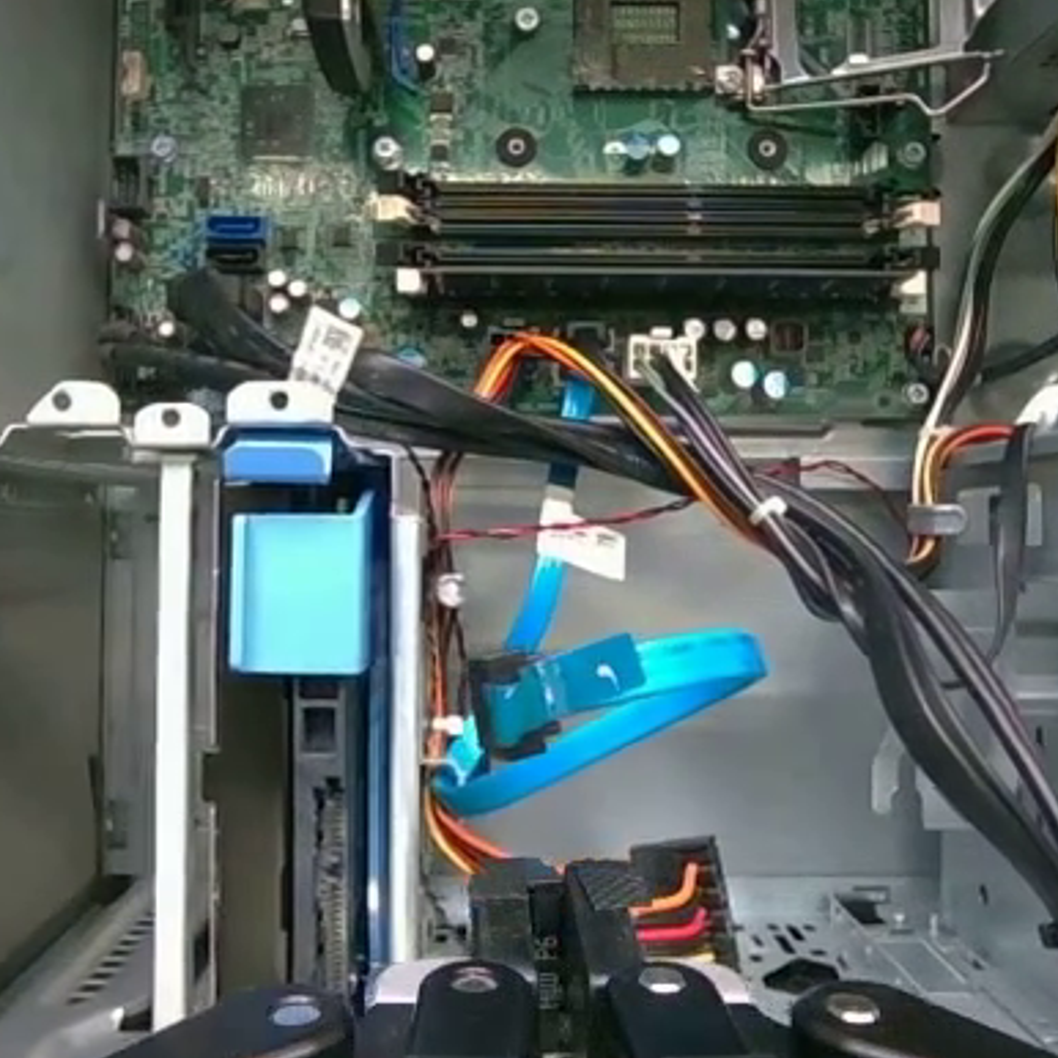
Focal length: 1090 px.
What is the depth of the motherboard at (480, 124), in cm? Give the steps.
Real size ≈ 24.2 cm
Opposite edges: (116, 124), (930, 124)
Size in pixels = 930 - 116 = 814 px
Depth = focal length * real size / size in pixels = 1090 * 24.2 / 814 = 32.4 cm
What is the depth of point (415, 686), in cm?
18.9
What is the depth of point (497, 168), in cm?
32.3
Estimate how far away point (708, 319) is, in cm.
31.6
